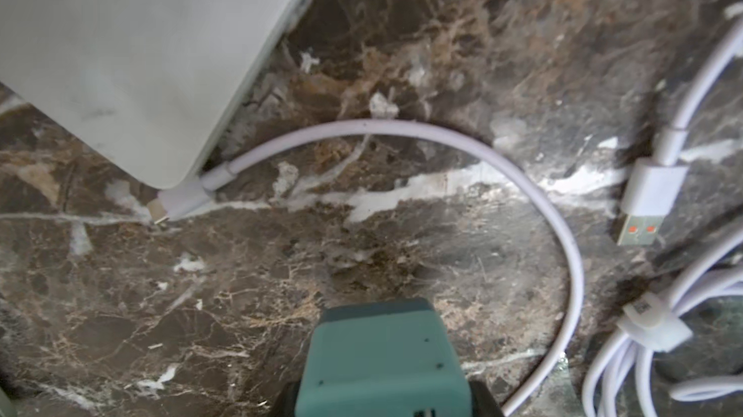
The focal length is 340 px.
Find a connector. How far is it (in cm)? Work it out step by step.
Pixel: (656, 181)
Edges: (632, 244), (662, 165)
Span in the image = √((662 − 632)² + (244 − 165)²) = 85 px
Actual span ≈ 2.7 cm
Distance from the camera = focal length × actual span ÷ span in the image = 340 × 2.7 ÷ 85 = 10.8 cm
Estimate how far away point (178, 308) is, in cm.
14.1
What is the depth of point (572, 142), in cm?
10.6
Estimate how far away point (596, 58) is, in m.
0.096
